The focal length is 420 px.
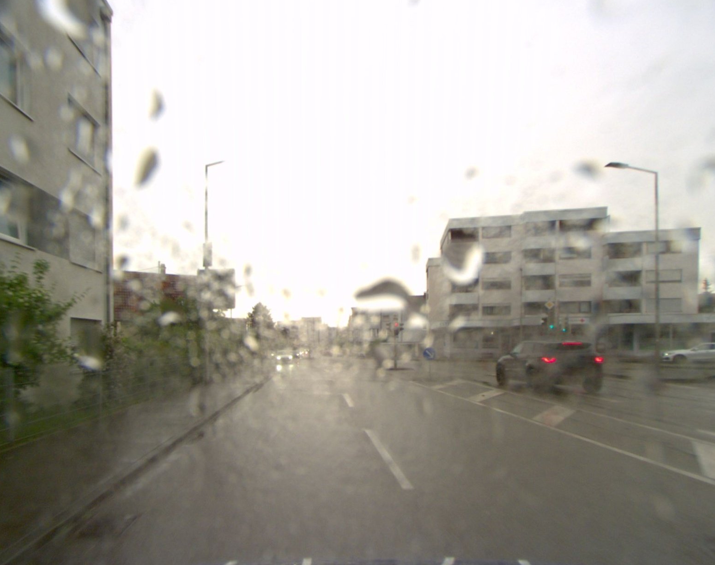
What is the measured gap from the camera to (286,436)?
285 inches

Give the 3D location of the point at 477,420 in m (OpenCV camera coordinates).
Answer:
(2.48, 2.92, 8.86)

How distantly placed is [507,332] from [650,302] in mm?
12689

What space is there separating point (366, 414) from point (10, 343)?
7100 millimetres

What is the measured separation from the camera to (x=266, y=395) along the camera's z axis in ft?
44.0

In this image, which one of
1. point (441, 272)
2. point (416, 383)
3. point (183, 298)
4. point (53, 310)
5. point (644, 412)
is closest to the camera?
point (53, 310)

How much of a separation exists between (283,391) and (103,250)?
7.40 m

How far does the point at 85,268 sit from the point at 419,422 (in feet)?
31.6

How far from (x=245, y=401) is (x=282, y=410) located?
2228 mm

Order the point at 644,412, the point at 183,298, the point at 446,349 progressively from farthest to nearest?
the point at 446,349 → the point at 183,298 → the point at 644,412

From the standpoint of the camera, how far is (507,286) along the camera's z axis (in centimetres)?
5317

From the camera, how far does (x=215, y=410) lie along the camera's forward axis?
31.4 feet

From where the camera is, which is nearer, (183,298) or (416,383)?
(416,383)

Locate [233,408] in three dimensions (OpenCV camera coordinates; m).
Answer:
(-3.40, 3.40, 10.78)

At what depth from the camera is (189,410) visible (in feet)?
31.1

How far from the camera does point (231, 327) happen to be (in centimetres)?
3275

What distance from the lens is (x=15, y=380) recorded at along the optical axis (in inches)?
221

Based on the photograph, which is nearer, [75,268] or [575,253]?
[75,268]

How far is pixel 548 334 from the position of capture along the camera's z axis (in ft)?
139

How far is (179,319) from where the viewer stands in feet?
102

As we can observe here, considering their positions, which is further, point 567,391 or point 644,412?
point 567,391

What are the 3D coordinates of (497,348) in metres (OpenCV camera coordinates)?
(14.67, 7.31, 46.74)

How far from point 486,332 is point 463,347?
27.7ft
